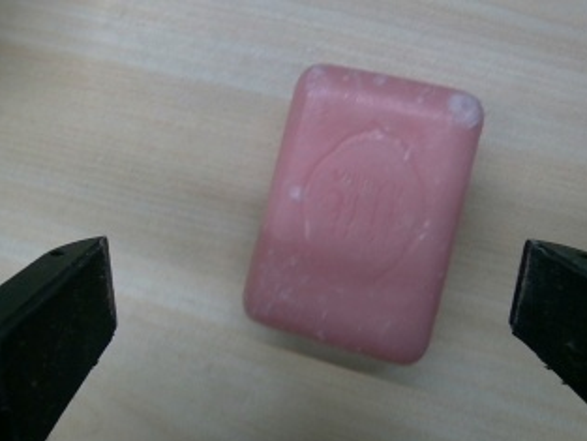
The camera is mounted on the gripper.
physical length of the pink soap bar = 7 centimetres
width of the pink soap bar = 5 centimetres
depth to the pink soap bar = 11 centimetres
